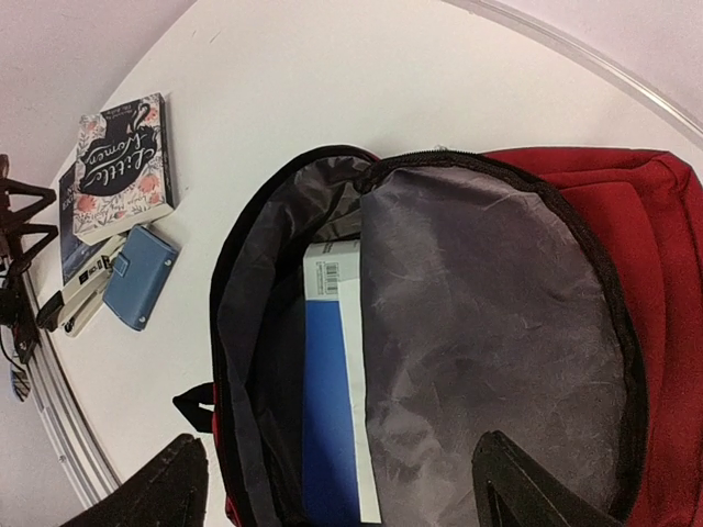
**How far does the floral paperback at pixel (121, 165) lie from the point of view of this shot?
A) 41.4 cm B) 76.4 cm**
A

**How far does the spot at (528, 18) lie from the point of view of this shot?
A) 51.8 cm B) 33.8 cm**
B

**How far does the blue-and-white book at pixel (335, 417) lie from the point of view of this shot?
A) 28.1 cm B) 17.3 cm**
A

